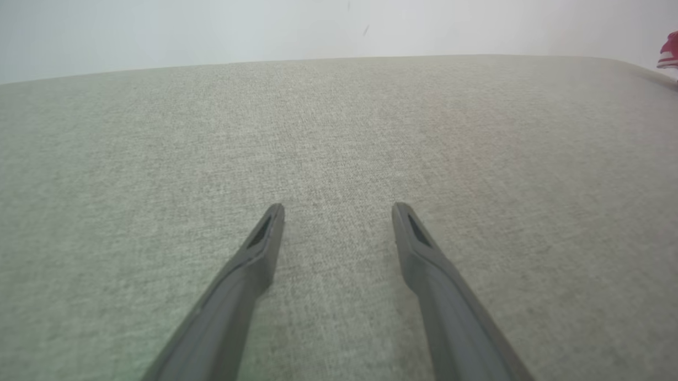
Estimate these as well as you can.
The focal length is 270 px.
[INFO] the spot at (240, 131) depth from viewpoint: 6.2 inches.
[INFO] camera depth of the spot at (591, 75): 12.0 inches.
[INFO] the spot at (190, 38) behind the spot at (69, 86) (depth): 7.8 inches.
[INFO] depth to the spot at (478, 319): 2.4 inches.
